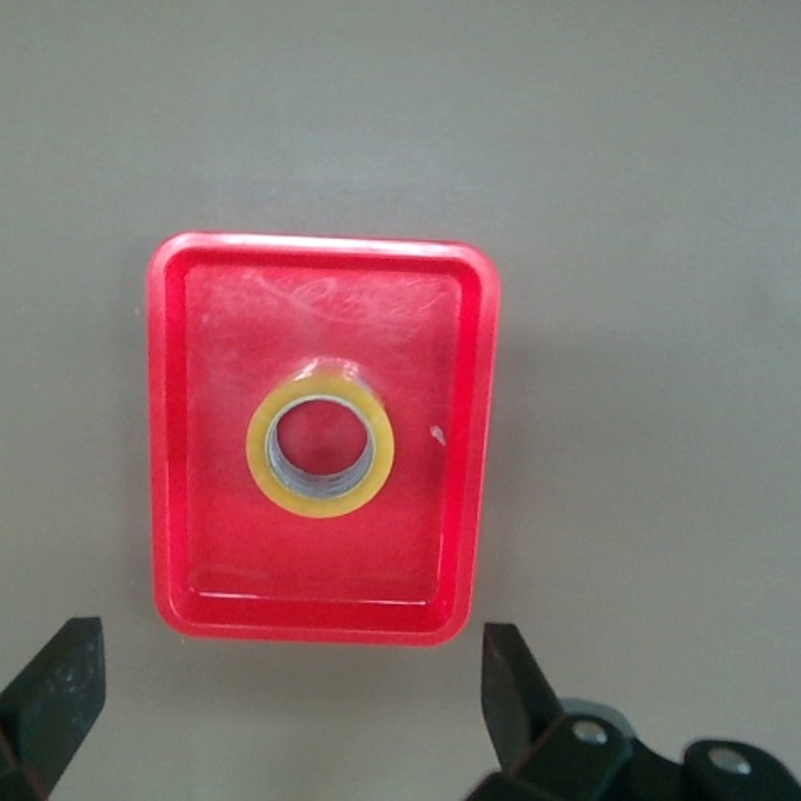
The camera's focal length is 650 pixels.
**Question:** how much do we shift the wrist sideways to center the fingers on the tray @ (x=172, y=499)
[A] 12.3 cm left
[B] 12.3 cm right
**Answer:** A

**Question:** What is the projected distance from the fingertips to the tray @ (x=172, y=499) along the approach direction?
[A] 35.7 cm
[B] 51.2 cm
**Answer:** A

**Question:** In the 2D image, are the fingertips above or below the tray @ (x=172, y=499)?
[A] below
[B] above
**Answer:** A

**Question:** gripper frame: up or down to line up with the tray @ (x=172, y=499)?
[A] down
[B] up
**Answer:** A

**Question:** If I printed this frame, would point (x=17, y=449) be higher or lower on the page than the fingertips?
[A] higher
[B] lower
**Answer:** A

